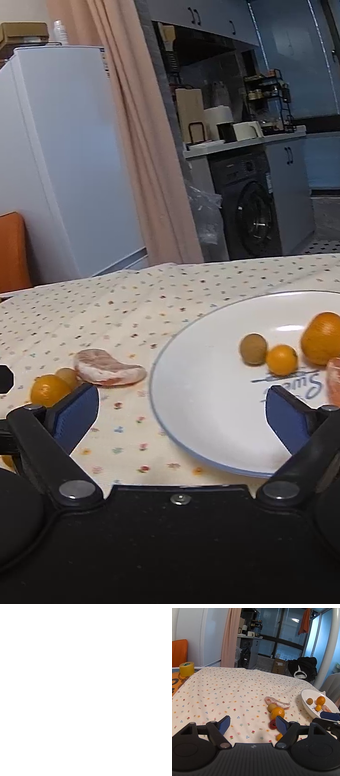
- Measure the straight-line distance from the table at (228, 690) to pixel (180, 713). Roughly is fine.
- Best guess: 0.2 m.
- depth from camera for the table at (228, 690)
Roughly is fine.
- About 0.3 m from the camera.
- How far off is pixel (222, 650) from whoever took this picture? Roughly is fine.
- I'd say 1.1 m.
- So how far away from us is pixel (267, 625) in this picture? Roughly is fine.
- Close to 2.3 m.
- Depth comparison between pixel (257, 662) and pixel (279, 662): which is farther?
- My answer is pixel (257, 662).
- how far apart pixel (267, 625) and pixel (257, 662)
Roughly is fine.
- roughly 1.2 m
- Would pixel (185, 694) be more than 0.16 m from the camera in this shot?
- yes
